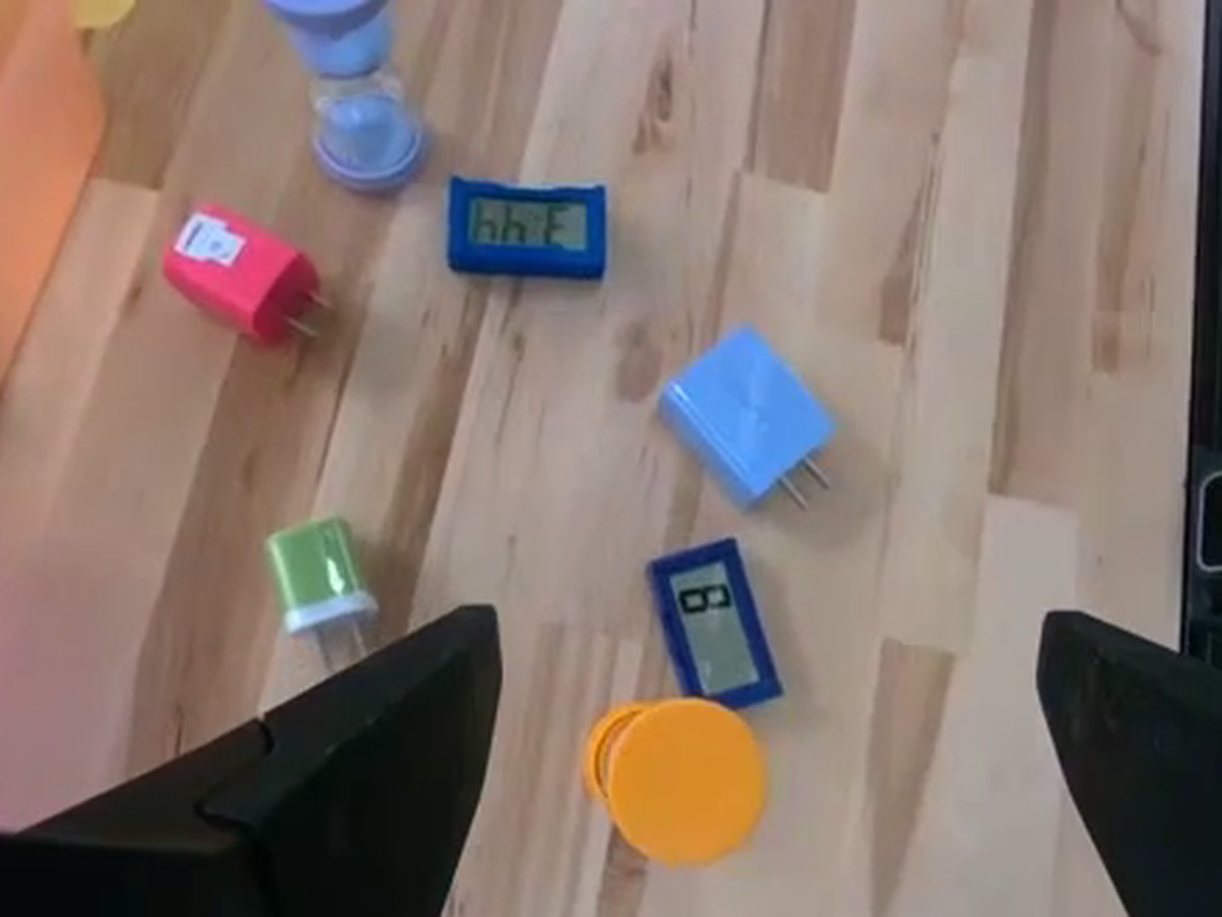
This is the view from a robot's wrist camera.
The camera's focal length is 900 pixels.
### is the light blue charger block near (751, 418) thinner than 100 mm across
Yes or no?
yes

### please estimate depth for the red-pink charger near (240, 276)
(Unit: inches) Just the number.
12.4

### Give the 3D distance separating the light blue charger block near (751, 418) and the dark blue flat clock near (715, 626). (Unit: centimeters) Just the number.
8.0

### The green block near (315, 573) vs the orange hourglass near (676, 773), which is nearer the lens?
orange hourglass

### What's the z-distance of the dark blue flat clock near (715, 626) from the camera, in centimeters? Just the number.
33.9

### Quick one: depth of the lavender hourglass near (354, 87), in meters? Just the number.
0.312

